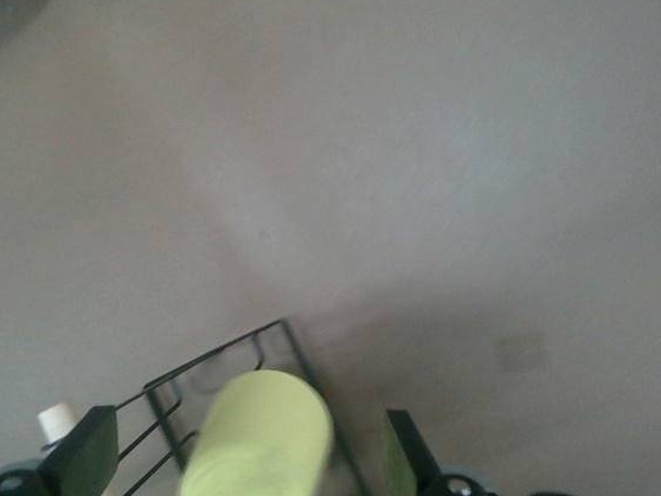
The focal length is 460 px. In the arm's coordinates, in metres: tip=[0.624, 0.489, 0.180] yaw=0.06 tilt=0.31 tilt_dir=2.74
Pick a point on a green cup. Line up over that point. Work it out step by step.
Green cup: at (256, 463)
Where the gripper would land: (336, 337)
Error right in the image ≈ -0.007 m
Error up in the image ≈ -0.026 m
Image right, in the arm's axes = (cos(yaw), sin(yaw)) = (cos(0.06), sin(0.06)) = (0.998, 0.060)
Image up, in the arm's axes = (-sin(yaw), cos(yaw)) = (-0.060, 0.998)
Move = error right × image right + error up × image up = -0.007 × (0.998, 0.060) + (-0.026) × (-0.060, 0.998) = (-0.005, -0.026) m
New position = tip + move = (0.624, 0.489) + (-0.005, -0.026) = (0.619, 0.463) m
Length of the move = √((-0.005)² + (-0.026)²) = 0.026 m
Lined up already (within 0.02 m)? 0.026 ≥ 0.02, so no
